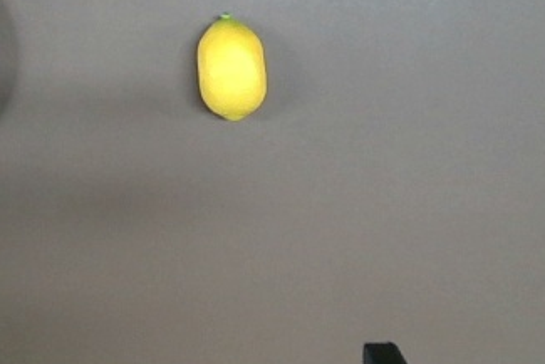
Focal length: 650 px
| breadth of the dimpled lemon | 6 cm |
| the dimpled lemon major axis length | 9 cm |
